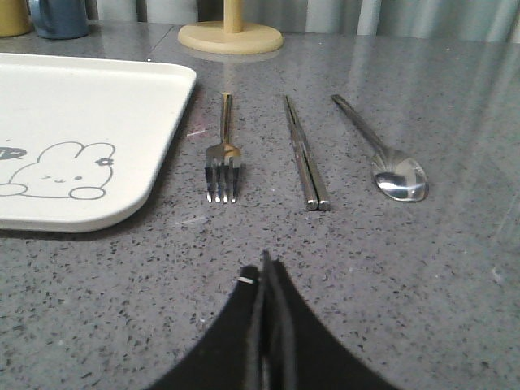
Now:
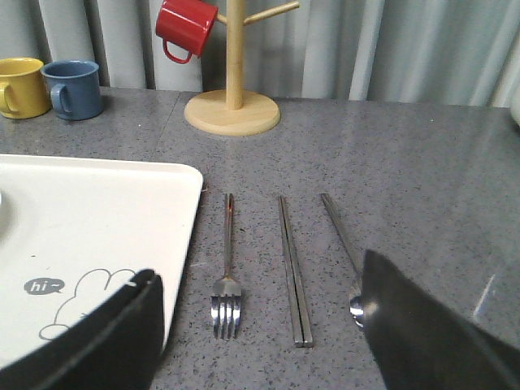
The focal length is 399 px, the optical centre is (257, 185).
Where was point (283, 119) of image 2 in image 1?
[287, 44]
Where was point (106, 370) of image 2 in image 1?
on the gripper
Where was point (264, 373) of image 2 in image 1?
[270, 231]
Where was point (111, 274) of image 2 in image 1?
[84, 146]
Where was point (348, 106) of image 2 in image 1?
[357, 38]
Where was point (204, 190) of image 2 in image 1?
[198, 91]
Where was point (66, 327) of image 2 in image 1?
[23, 186]
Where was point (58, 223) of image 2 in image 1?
[27, 107]
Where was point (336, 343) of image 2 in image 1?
[359, 208]
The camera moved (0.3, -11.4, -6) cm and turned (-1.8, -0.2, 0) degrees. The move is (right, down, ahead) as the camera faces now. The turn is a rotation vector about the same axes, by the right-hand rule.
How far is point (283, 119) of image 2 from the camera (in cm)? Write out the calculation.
In image 1: (287, 44)
Lens distortion: small
With the camera's turn undone = (287, 44) rotated by (1.8, 0.2, 0) degrees = (289, 30)
Parallax in y = 30 - 119 = -89 px
Pixels from centre = 30 - 185 = -155 px
Depth = (focal length * move down - pixels from centre * move ahead) / parallax = (399 * (-11.4) - (-155) * (-6)) / (-89) = (-4548.6 - 930) / (-89) = -5478.6 / (-89) = 61.6 cm
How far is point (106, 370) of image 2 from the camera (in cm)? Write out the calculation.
In image 1: it moves with the camera, so can't triangulate
Estimated depth ~ 7.8 cm
